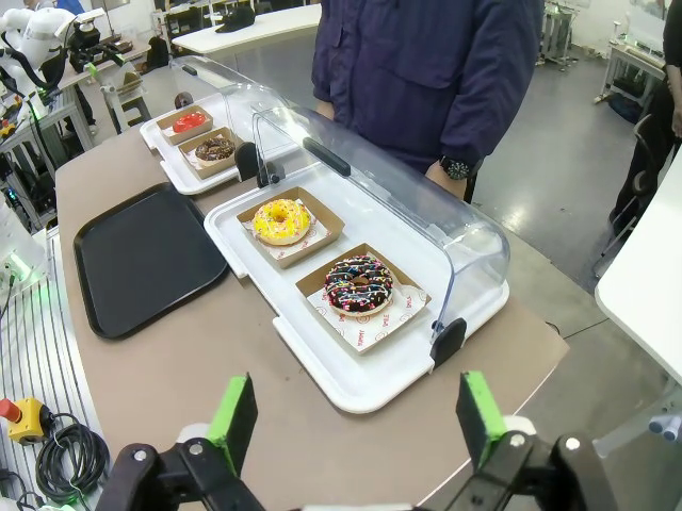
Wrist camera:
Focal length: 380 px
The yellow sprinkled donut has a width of 9 centimeters.
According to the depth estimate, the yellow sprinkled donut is 64 centimeters from the camera.
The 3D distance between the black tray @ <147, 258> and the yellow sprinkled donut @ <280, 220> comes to 25 centimeters.
